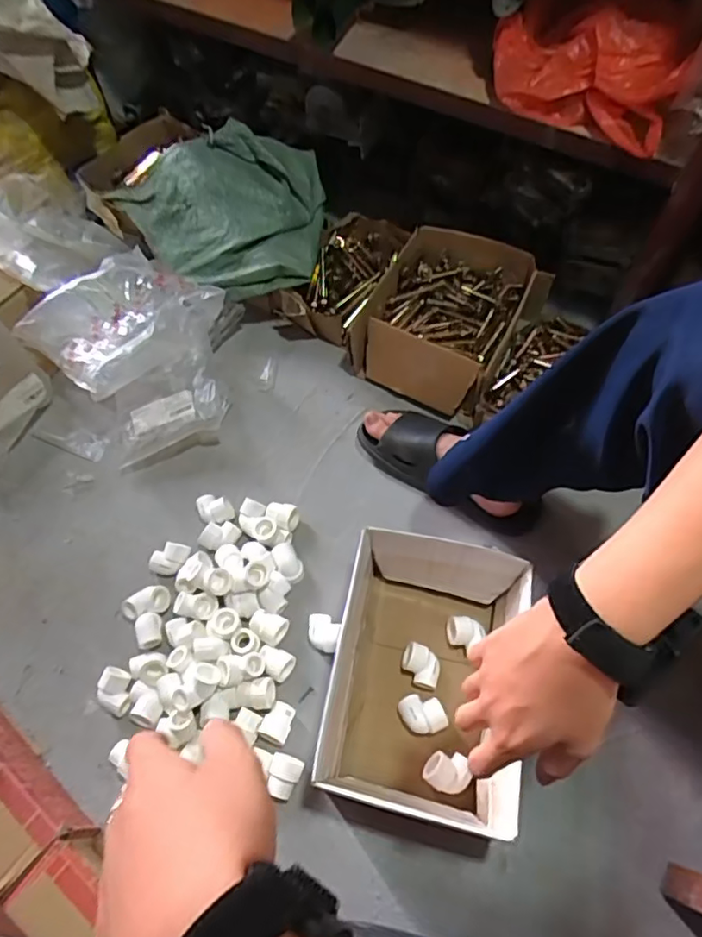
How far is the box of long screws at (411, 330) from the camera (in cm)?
93.8
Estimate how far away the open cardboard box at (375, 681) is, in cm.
66.6
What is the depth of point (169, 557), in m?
0.773
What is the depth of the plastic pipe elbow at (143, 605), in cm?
75.8
